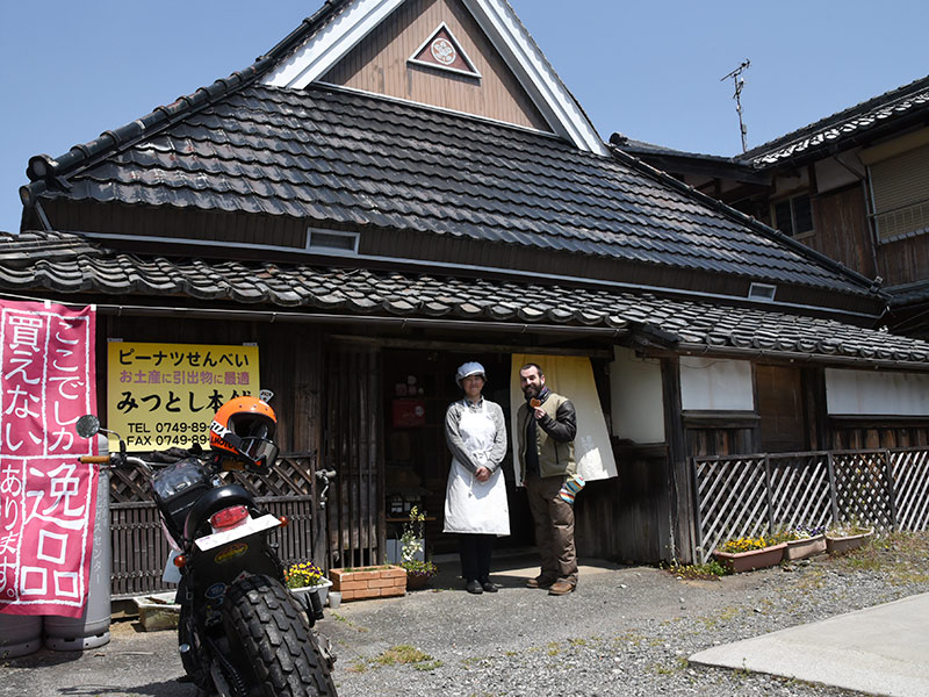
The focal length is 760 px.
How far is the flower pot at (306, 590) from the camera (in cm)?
622.3
